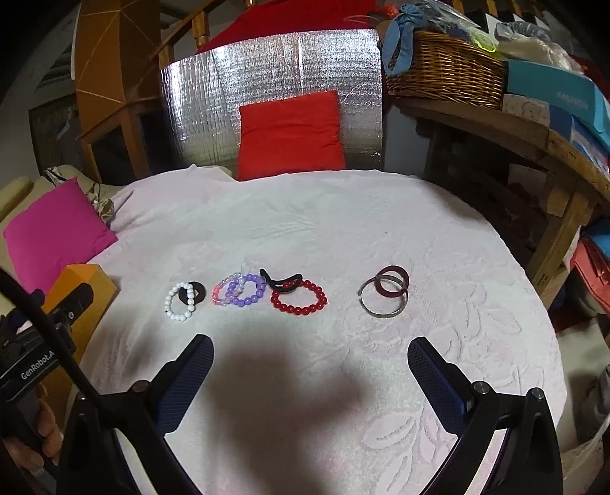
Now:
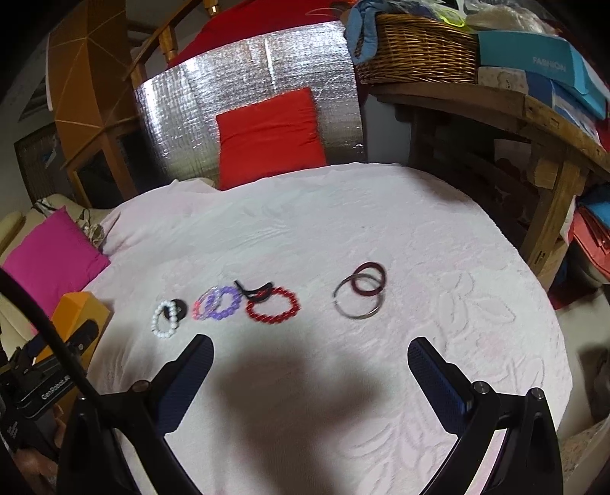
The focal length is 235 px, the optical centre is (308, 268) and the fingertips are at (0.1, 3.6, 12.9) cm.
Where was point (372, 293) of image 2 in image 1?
[395, 294]
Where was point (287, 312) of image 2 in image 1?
[314, 305]
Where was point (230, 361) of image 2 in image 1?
[252, 349]
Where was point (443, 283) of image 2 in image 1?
[460, 292]
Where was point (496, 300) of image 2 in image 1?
[505, 312]
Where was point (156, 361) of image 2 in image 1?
[167, 345]
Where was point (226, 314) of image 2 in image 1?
[249, 302]
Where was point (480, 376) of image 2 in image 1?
[490, 379]
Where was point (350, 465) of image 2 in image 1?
[374, 457]
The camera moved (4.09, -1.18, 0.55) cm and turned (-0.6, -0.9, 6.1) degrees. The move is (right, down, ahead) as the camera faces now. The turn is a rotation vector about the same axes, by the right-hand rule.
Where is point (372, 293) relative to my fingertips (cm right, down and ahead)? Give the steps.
Match in image 1: (395, 294)
Lens distortion: too large to triangulate
Depth ≈ 28.1 cm
Right of the camera ≈ 7.9 cm
Down from the camera ≈ 3.0 cm
From the fingertips = (right, down, depth) - fingertips = (7.9, 3.0, 28.1) - (0.1, 3.6, 12.9) = (7.8, -0.6, 15.2) cm
Between the fingers? no
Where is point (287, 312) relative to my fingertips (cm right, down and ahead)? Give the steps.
Match in image 1: (314, 305)
Lens distortion: small
With the camera's turn undone = (314, 305) rotated by (0.6, 0.9, -6.1) degrees = (321, 301)
Parallax in x = 321 - 287 = 34 px
Pixels from centre = 321 - 308 = 13 px
Depth = (focal length × move right - pixels from centre × move ahead) / parallax = (235 × 4.09 - 13 × 0.55) / 34 = (961.15 - 7.15) / 34 = 954 / 34 = 28.1 cm
Right of the camera = (x - centre x) × depth / focal length = (287 - 308) × 28.1 / 235 = -2.5 cm
Down from the camera = (y - centre y) × depth / focal length = (312 - 268) × 28.1 / 235 = 5.3 cm
From the fingertips = (right, down, depth) - fingertips = (-2.5, 5.3, 28.1) - (0.1, 3.6, 12.9) = (-2.6, 1.7, 15.2) cm
Between the fingers? no
